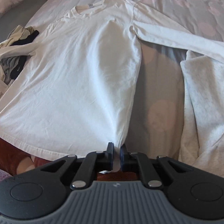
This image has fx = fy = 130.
distance the collar @ (86, 9) to the light grey sweatshirt @ (214, 112):
660 millimeters
sensor-to-collar @ (86, 9) distance:
480 millimeters
the light grey sweatshirt @ (214, 112) camera range:
159 millimeters
